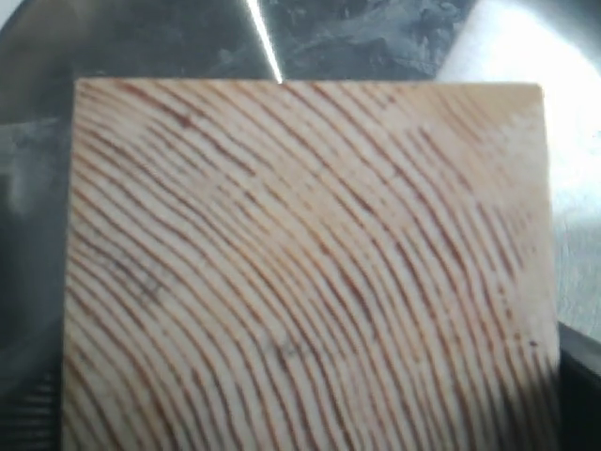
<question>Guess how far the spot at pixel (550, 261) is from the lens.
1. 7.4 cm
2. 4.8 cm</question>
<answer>1</answer>
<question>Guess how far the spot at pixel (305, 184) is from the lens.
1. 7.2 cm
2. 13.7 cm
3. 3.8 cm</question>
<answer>1</answer>
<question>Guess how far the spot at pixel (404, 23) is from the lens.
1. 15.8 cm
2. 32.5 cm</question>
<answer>1</answer>
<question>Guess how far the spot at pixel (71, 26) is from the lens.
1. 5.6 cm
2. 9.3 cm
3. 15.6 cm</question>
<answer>3</answer>
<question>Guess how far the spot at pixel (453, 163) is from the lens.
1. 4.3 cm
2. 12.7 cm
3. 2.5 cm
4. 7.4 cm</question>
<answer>4</answer>
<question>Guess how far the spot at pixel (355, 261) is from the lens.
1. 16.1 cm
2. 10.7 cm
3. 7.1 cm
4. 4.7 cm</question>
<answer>3</answer>
